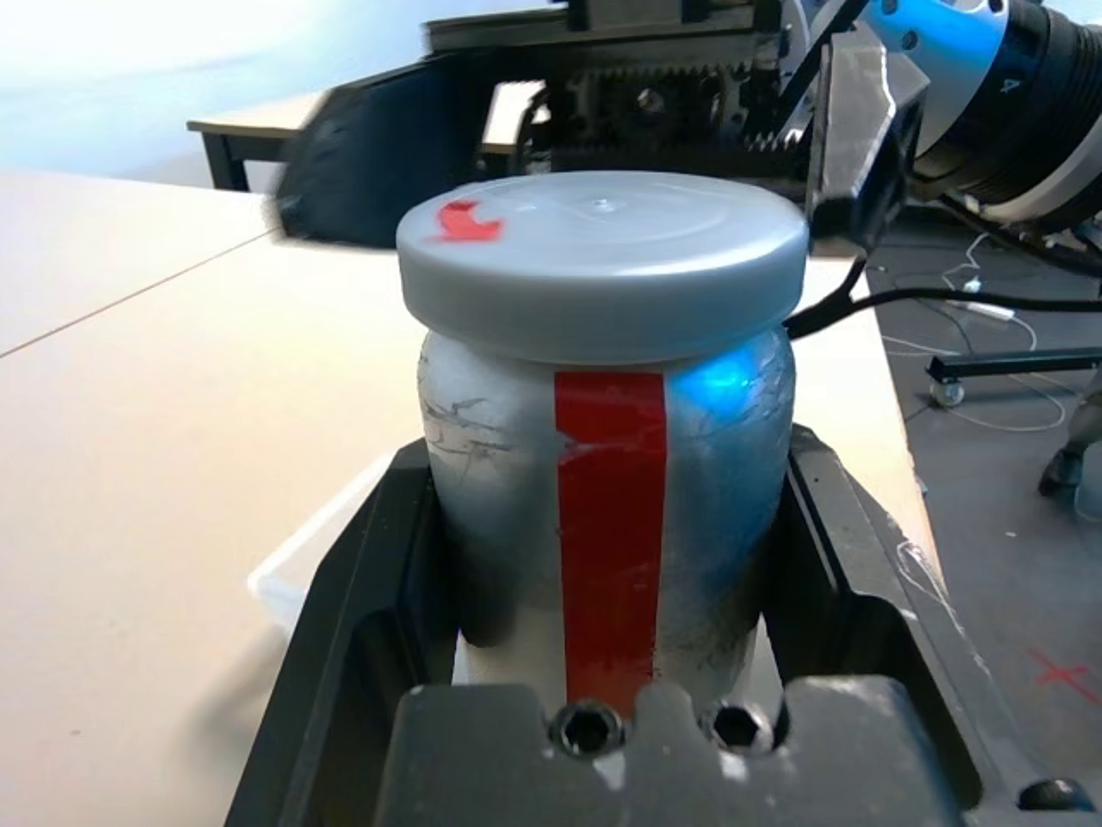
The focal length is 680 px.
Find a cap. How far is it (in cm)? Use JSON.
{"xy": [563, 267], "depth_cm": 7.2}
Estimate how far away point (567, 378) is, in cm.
7.7
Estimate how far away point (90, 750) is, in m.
0.23
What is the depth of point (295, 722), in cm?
6.8
